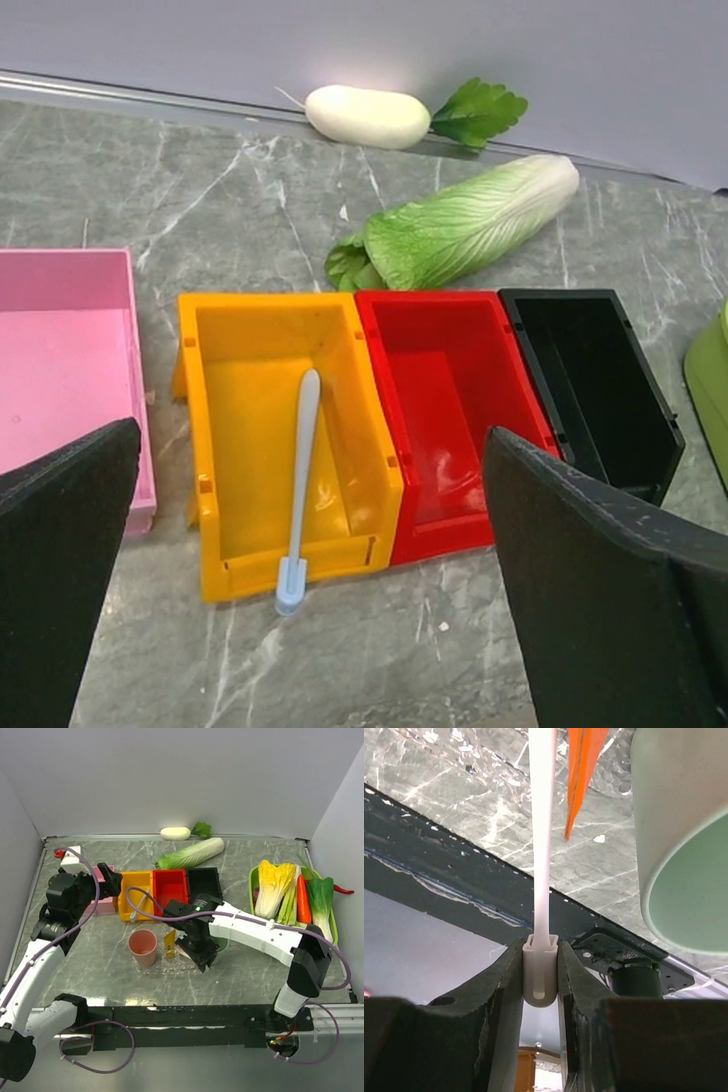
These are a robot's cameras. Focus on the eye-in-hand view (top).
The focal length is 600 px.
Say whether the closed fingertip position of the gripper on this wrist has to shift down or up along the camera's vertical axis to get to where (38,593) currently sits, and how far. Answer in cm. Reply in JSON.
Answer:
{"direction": "down", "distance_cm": 2.0}

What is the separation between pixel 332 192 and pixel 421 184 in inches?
4.01

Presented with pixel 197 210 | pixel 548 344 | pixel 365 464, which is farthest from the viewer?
pixel 548 344

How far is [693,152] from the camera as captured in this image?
76.4 centimetres

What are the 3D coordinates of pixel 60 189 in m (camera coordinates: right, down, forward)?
(-0.241, -0.139, 0.457)

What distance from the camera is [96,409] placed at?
1.271 feet

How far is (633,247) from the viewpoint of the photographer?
0.685 meters

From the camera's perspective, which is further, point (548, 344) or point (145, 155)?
point (548, 344)

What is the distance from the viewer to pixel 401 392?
0.482 m

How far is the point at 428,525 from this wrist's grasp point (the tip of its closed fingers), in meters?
0.263

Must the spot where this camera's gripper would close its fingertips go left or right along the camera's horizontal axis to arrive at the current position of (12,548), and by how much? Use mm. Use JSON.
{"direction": "left", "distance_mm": 41}

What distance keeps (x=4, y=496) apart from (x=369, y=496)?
0.999ft

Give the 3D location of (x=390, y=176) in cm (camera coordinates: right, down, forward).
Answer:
(2.6, -18.7, 59.6)

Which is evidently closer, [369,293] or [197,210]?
[369,293]

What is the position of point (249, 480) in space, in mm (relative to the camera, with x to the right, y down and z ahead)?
(-79, 79, 403)

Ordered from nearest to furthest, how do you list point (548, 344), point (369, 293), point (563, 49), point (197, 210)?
point (369, 293) → point (197, 210) → point (548, 344) → point (563, 49)

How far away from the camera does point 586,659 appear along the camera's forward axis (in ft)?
0.292

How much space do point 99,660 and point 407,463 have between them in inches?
8.31

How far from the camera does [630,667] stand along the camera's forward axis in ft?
0.251

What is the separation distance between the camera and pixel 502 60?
0.597 m

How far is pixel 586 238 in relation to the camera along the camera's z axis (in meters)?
0.662

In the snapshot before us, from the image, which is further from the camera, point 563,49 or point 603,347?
point 563,49

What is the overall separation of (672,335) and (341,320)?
41.0 cm

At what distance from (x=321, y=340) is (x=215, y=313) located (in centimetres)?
9.2

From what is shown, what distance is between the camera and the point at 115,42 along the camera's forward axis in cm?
50.5

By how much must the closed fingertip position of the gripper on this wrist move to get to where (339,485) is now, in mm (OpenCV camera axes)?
(-5, 69, 277)

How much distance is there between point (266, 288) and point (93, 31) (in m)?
0.269
